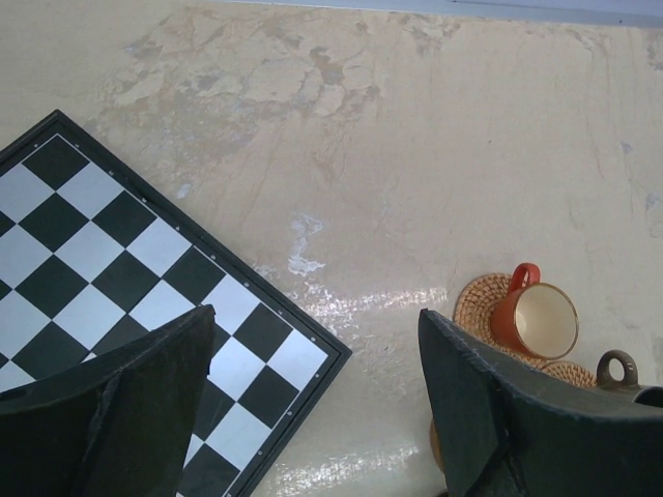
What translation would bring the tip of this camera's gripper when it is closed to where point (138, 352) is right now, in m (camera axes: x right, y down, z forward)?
(-0.040, 0.000, -0.051)

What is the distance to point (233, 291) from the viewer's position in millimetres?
326

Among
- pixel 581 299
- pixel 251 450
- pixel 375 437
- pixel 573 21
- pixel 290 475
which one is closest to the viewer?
pixel 251 450

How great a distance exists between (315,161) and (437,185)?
129 mm

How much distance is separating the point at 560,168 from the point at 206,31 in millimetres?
411

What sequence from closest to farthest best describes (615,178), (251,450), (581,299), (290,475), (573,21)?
(251,450) → (290,475) → (581,299) → (615,178) → (573,21)

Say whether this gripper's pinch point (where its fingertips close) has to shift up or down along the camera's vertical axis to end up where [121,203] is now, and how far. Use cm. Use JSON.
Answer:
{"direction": "up", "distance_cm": 6.3}

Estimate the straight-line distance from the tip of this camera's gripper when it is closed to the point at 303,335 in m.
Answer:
0.19

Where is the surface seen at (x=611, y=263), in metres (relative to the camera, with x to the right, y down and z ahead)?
(0.306, 0.013, 0.446)

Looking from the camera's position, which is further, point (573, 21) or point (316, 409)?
point (573, 21)

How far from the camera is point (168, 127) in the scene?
0.37 m

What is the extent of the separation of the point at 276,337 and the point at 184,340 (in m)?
0.21

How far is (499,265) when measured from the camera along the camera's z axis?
0.41 m

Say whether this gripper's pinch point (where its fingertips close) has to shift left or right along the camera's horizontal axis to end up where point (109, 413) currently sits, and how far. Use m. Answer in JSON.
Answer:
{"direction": "left", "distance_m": 0.036}

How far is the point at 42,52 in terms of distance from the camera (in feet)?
1.17

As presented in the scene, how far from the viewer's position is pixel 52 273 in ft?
0.98

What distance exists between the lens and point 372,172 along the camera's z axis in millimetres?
404

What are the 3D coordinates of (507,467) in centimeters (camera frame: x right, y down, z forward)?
(3.2, 4.1, 7.5)

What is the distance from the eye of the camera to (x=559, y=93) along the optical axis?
0.49m

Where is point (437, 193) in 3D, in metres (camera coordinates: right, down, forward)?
(0.102, -0.060, 0.416)

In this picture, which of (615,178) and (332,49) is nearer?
(332,49)

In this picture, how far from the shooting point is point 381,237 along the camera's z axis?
39.0cm

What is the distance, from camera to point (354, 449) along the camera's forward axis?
0.34 meters

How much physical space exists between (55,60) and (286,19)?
0.729 ft

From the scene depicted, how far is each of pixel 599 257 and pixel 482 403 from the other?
442mm

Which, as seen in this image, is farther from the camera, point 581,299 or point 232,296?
point 581,299

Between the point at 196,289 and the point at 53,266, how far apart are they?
105mm
